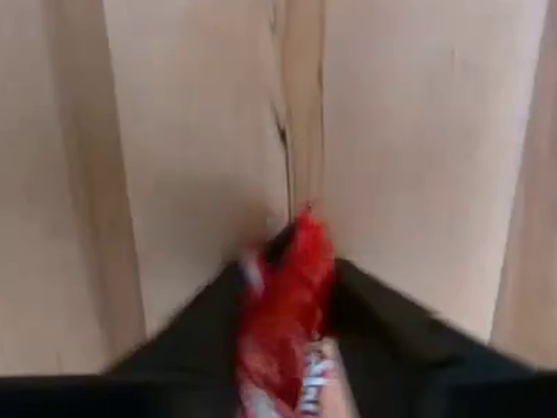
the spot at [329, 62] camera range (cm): 9
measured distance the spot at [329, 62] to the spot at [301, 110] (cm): 1
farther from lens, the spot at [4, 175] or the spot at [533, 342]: spot at [533, 342]
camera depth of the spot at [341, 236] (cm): 11
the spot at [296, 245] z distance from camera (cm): 10
